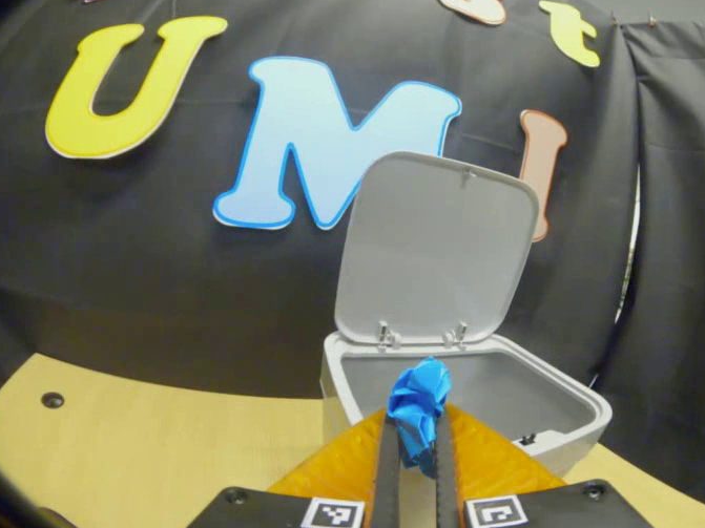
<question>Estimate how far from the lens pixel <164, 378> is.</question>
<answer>about 23 inches</answer>
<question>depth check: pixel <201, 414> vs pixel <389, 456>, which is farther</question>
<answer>pixel <201, 414></answer>
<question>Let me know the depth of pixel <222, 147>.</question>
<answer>about 20 inches</answer>
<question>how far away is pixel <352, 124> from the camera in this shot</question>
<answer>about 22 inches</answer>
